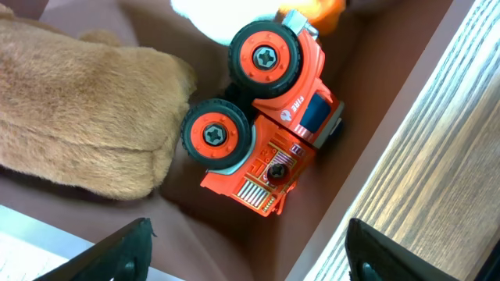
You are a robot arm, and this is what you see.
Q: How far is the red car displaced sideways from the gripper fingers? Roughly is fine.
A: right by 3 millimetres
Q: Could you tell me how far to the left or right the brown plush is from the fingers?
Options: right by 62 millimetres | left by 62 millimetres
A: left by 62 millimetres
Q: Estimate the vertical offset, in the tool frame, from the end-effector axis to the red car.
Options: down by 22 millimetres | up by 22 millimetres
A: up by 22 millimetres
